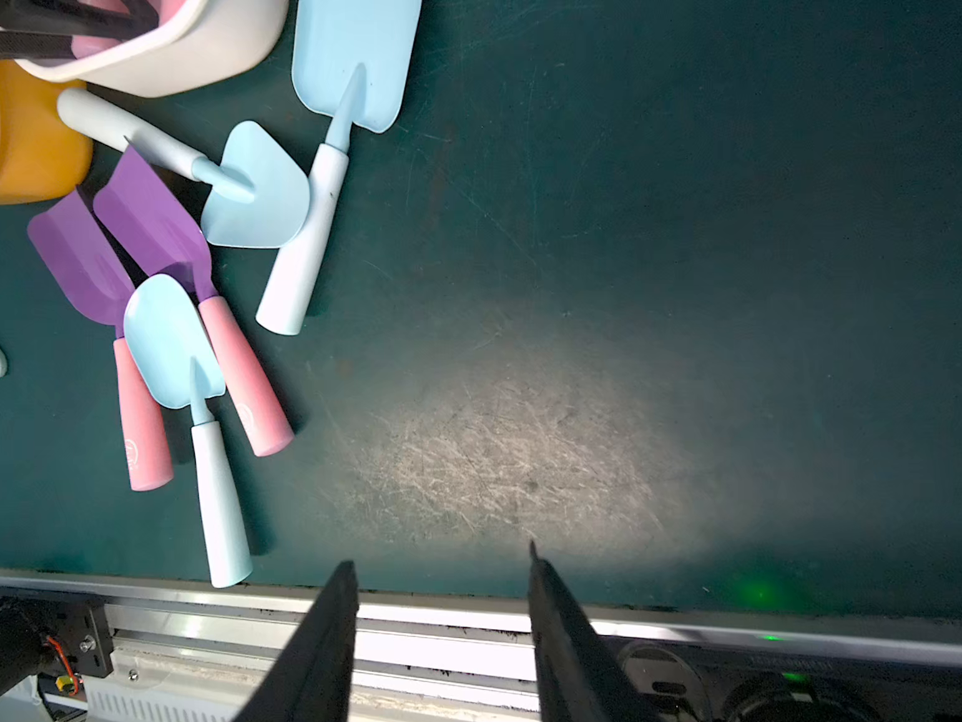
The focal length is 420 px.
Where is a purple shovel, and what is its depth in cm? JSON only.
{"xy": [65, 235], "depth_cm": 30.8}
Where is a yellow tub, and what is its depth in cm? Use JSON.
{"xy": [24, 178], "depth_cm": 27.7}
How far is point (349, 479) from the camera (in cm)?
27.5
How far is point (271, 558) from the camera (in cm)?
30.6
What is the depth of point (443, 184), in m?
0.230
